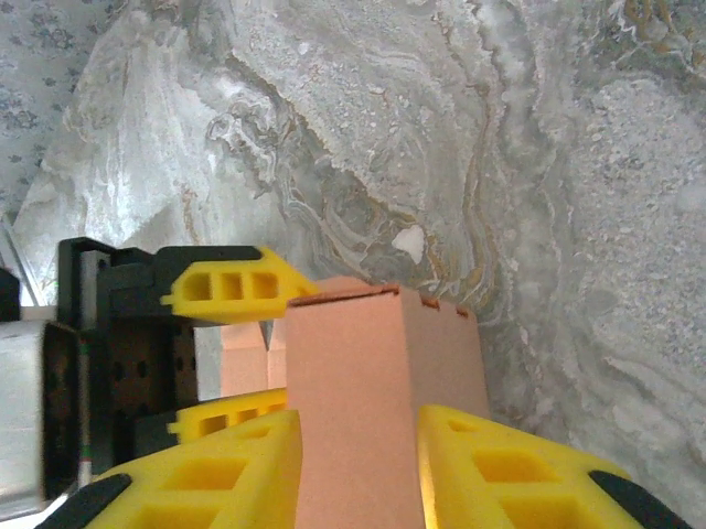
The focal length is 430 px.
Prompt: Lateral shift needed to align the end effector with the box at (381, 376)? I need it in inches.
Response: right by 0.3

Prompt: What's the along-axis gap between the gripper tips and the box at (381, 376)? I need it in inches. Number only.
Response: 1.2

